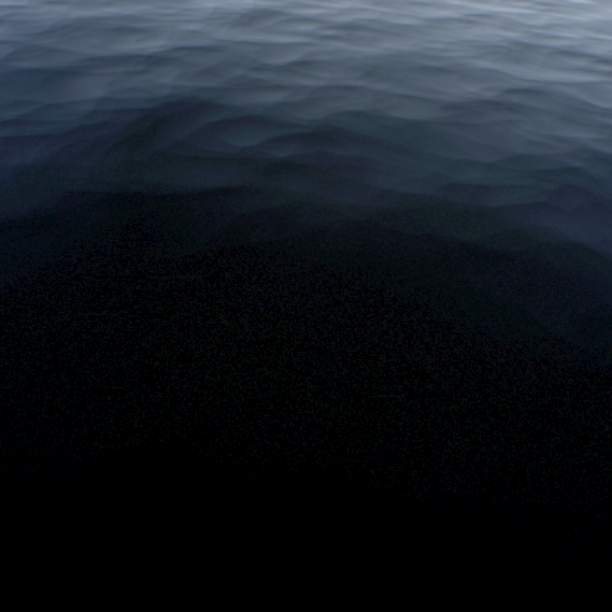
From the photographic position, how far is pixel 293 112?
23353 mm

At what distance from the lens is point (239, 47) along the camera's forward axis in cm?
3031

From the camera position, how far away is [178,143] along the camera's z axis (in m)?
20.1

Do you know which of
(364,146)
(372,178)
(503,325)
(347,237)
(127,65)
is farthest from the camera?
(127,65)

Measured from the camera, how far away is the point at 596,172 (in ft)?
69.5

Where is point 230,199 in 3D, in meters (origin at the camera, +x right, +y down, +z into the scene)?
(-2.74, -3.87, 17.13)

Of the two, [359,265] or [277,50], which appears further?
[277,50]

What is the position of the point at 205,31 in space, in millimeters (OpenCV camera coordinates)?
(-6835, -18650, 32356)

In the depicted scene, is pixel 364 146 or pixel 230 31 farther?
pixel 230 31

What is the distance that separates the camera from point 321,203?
17.4 m

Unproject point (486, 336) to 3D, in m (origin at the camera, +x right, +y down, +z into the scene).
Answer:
(5.01, 0.83, 13.06)

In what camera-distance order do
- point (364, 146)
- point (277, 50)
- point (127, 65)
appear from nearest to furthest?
point (364, 146) → point (127, 65) → point (277, 50)

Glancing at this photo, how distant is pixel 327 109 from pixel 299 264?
1277 centimetres

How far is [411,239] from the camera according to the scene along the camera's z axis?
16.2 metres

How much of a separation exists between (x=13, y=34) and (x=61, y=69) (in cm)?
698

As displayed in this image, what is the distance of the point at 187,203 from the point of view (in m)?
16.7

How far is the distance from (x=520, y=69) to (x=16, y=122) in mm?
30272

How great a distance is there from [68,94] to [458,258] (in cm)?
1988

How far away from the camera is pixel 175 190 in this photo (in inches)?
679

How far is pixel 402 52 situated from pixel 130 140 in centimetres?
2173

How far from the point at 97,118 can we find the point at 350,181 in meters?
11.8

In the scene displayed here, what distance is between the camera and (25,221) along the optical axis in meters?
15.1

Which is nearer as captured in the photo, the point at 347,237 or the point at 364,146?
the point at 347,237
